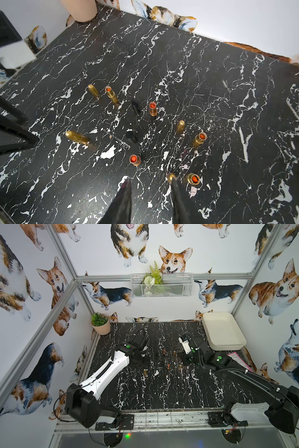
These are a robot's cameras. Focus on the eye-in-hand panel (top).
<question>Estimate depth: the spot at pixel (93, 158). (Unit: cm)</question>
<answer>approx. 31.8 centimetres</answer>
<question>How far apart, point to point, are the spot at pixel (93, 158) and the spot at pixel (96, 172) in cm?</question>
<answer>approx. 3.2 centimetres</answer>
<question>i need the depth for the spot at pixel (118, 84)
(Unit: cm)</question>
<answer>approx. 40.3 centimetres</answer>
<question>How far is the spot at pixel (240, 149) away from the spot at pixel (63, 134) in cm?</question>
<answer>approx. 45.7 centimetres</answer>
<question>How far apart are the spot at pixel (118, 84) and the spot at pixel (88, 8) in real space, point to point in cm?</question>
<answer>approx. 36.5 centimetres</answer>
